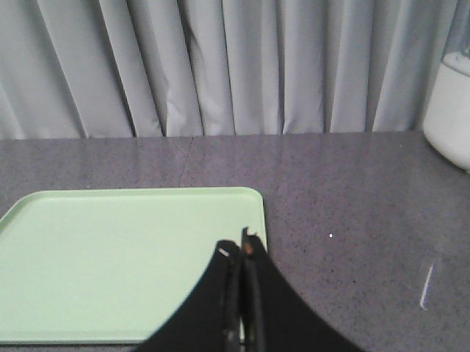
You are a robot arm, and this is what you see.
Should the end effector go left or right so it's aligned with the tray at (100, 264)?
Left.
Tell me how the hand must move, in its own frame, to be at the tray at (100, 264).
Left by 16.8 cm, then down by 19.8 cm, then forward by 27.8 cm.
